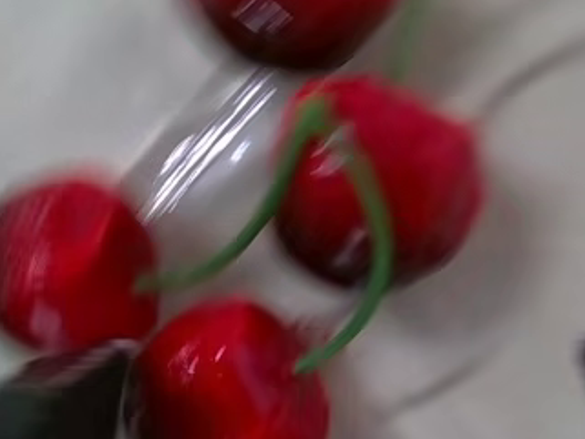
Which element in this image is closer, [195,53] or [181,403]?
[181,403]

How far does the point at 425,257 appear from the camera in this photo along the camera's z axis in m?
0.103

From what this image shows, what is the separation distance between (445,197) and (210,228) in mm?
42

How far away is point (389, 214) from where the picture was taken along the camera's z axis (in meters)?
0.099

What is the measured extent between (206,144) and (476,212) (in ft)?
0.156

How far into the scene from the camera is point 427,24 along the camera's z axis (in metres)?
0.114

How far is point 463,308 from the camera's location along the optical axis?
10.8 centimetres

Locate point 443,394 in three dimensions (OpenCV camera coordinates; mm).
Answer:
(23, 27, 107)

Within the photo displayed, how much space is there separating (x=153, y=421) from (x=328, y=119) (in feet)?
0.158

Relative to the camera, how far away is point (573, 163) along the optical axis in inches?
4.20

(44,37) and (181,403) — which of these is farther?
(44,37)

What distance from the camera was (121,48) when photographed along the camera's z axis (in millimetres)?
131

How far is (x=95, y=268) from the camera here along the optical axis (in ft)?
0.359

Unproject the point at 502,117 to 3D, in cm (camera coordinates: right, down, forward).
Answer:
(3.2, -1.5, 11.0)

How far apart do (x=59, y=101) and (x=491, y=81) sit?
7.7cm

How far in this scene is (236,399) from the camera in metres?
0.097

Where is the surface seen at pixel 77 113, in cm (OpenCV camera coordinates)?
(-3.9, -1.9, 13.3)

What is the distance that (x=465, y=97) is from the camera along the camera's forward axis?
111 mm

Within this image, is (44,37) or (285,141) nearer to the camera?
(285,141)

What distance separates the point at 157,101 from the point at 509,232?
0.064 metres

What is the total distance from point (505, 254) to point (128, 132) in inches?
2.67
